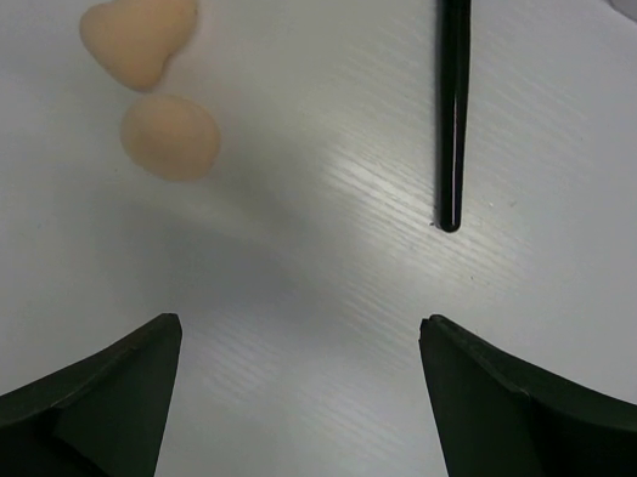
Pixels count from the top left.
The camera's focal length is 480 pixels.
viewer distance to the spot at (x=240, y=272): 25 cm.
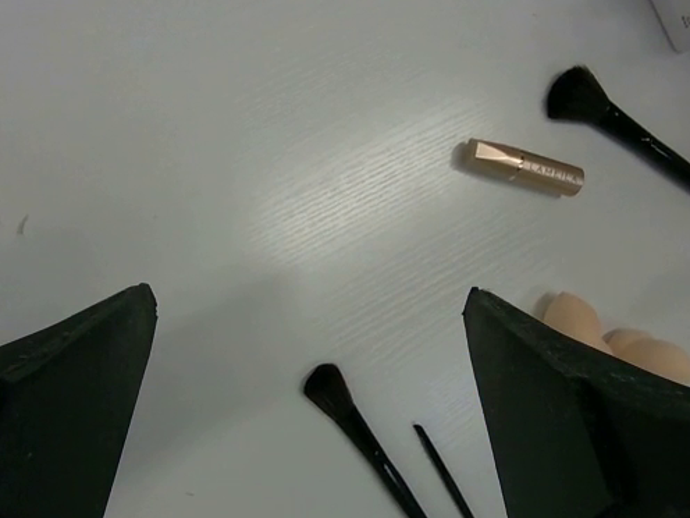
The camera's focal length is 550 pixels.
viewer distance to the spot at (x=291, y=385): 33 cm.
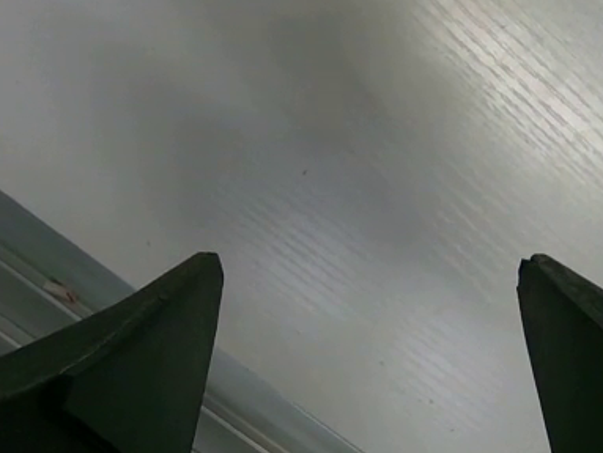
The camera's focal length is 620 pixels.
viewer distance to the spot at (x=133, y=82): 24 cm.
